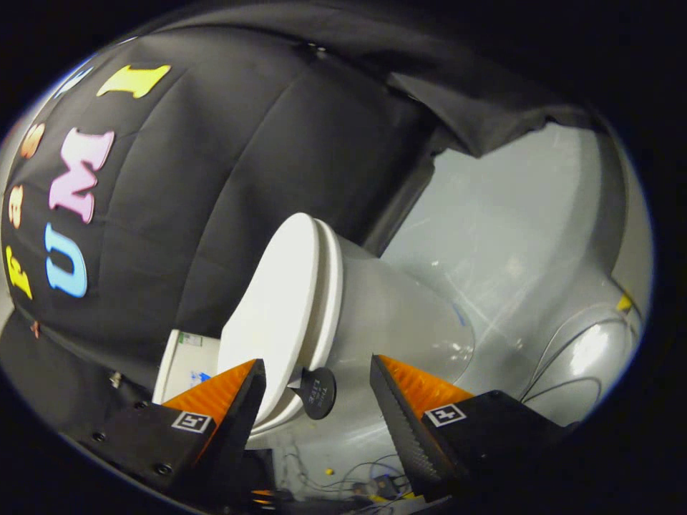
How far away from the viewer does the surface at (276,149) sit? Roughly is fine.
~59 centimetres
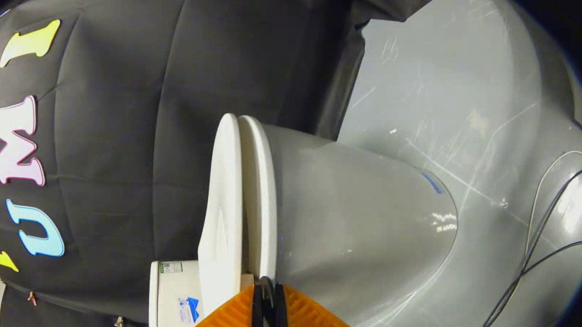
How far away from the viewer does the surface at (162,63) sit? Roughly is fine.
~53 centimetres
